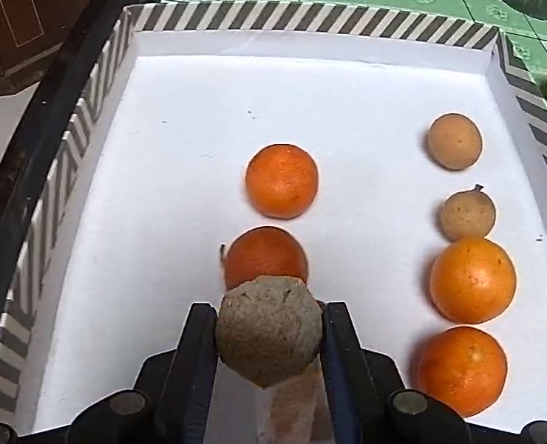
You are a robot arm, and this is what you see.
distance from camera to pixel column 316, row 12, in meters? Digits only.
0.234
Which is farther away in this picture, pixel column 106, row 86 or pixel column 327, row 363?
pixel column 106, row 86
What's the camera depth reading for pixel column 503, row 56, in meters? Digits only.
0.232
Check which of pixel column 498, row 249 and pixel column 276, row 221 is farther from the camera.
pixel column 276, row 221
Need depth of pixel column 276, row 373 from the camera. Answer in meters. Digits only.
0.113
